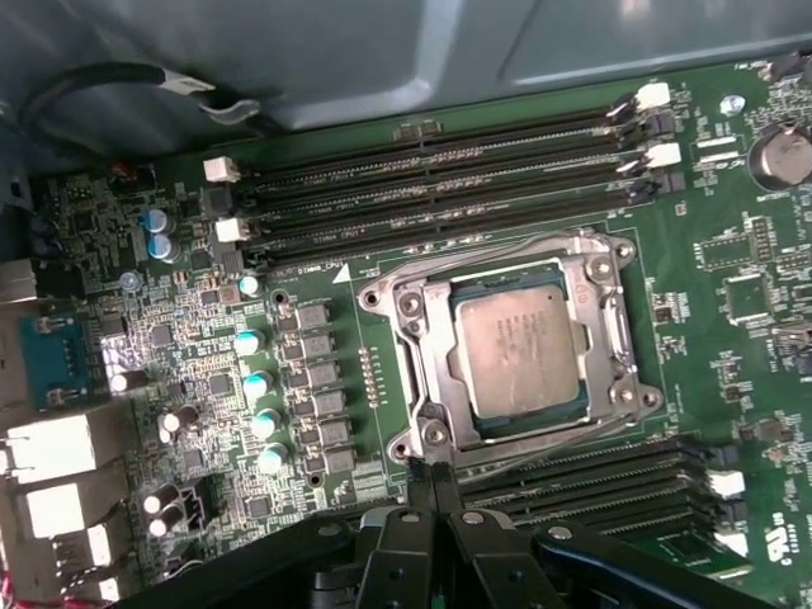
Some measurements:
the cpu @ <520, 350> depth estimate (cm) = 17.8
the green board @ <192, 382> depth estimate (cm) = 18.0
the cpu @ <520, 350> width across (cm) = 4.1
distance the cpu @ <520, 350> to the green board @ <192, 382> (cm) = 11.8
